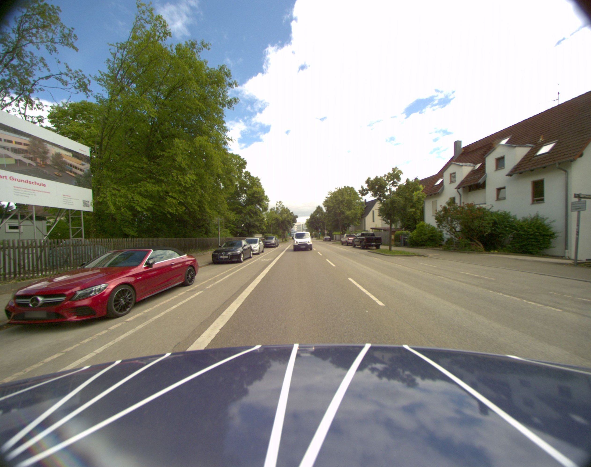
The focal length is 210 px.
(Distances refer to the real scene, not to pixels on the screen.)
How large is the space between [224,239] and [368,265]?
16791 millimetres

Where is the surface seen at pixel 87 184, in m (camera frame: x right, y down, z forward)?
(-9.62, -2.26, 9.90)

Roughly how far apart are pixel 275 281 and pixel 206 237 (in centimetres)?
1441

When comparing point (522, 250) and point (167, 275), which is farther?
point (522, 250)

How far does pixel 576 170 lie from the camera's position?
13.0 metres

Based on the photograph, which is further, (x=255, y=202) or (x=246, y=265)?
(x=255, y=202)

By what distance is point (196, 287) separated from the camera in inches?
296

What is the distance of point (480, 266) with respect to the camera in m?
10.8

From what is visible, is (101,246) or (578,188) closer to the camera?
(101,246)

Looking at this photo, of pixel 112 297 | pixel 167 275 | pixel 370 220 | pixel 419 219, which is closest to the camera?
pixel 112 297

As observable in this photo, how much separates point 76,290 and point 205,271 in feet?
23.3

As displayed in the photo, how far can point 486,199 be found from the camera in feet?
60.9

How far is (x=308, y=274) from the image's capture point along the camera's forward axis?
29.6 feet

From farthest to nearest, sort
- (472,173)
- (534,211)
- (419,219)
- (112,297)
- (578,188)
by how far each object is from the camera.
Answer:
(419,219) > (472,173) > (534,211) > (578,188) > (112,297)

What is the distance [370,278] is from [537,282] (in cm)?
532

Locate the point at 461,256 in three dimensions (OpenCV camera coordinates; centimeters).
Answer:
(1107, 154, 1408)

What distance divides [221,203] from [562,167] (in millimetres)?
23418

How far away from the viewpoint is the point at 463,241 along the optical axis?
15.3 meters

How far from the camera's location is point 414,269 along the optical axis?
9.97 m

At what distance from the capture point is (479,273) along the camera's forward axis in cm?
889

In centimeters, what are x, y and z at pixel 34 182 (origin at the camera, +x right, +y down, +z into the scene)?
(-958, -185, 787)

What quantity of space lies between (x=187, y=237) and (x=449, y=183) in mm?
25184

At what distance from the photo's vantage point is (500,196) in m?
17.3
